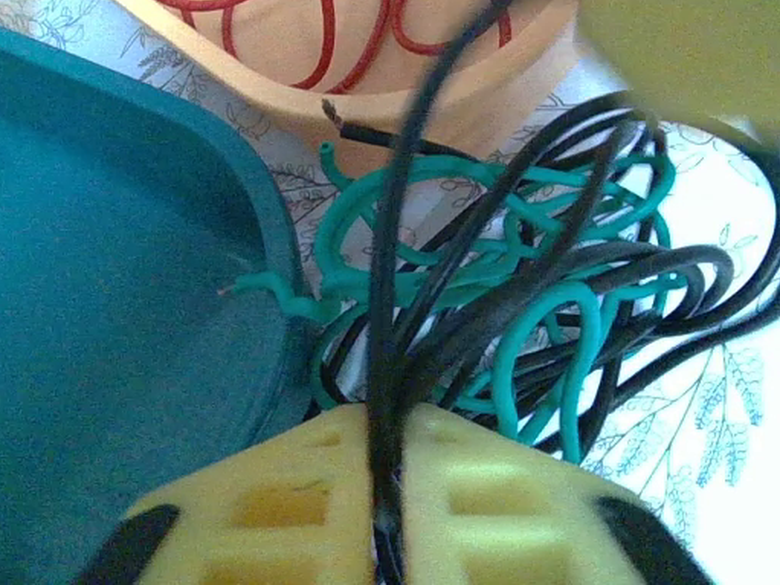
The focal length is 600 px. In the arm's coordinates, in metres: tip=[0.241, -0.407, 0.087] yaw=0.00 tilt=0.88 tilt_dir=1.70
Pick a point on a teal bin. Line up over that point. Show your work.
Teal bin: at (35, 310)
Spot straight below the gripper: (387, 437)
Gap right in the picture ≈ -0.122 m
Gap up in the picture ≈ 0.043 m
Picture right, in the arm's axes = (cos(yaw), sin(yaw)) = (cos(0.00), sin(0.00)) = (1.000, 0.000)
Picture up, in the arm's axes = (-sin(yaw), cos(yaw)) = (0.000, 1.000)
Move = gap right × picture right + gap up × picture up = -0.122 × (1.000, 0.000) + 0.043 × (0.000, 1.000) = (-0.122, 0.043) m
New position = tip + move = (0.241, -0.407) + (-0.122, 0.043) = (0.119, -0.364) m
Length of the move = √((-0.122)² + 0.043²) = 0.129 m
Lined up before moving (within 0.02 m)? 0.129 ≥ 0.02, so no
